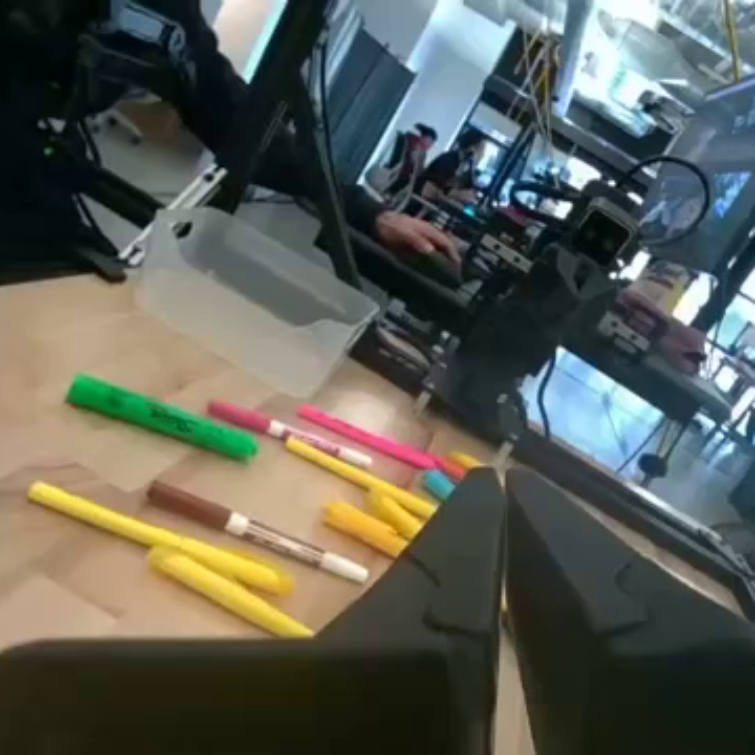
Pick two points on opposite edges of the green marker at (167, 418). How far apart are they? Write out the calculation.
Physical size ≈ 11.9 cm
Endpoints: (69, 386), (256, 448)
Apparent size = √((256 - 69)² + (448 - 386)²) = 197 px
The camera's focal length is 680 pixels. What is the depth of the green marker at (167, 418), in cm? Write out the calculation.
Distance from the camera = focal length · physical size / apparent size = 680 · 11.9 / 197 = 41.1 cm
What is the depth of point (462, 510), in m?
0.087
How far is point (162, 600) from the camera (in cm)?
31.9
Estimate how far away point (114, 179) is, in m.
0.796
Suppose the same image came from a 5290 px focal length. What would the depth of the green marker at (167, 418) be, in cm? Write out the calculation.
Distance from the camera = focal length · physical size / apparent size = 5290 · 11.9 / 197 = 319.5 cm
